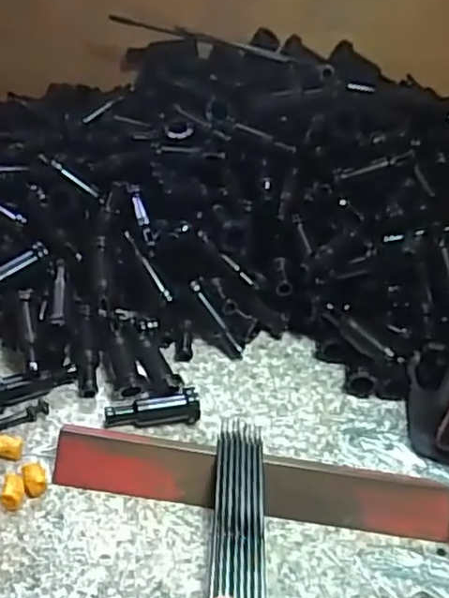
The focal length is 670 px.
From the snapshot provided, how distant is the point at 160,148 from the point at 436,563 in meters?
0.383

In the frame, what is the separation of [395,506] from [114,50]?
1.688 feet

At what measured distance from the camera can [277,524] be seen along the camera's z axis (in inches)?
16.83

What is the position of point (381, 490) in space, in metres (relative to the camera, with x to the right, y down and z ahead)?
(0.107, 0.133, 0.464)

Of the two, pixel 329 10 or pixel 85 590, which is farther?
pixel 329 10

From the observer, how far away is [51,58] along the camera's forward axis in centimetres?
73.2

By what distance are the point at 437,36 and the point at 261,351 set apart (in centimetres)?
34.4

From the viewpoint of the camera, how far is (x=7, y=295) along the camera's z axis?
476 mm

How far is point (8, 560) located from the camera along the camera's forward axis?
1.198ft

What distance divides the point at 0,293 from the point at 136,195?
0.143 m

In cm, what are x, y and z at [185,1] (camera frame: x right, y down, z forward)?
(-4.2, -27.6, 68.7)

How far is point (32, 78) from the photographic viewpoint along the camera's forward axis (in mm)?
743

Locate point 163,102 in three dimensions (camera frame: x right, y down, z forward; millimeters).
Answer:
(-57, -170, 626)

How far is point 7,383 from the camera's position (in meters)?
0.444

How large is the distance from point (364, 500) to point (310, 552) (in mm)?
66

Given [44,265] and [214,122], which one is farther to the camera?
[214,122]

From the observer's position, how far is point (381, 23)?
26.57 inches

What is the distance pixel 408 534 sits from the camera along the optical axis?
0.451m

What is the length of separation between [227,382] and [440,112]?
331mm

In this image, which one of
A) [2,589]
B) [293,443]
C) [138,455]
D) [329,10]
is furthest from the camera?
[329,10]

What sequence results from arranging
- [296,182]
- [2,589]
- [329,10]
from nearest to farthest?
[2,589] < [296,182] < [329,10]

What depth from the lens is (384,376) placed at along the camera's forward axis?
525 millimetres

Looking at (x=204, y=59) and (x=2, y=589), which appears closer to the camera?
(x=2, y=589)
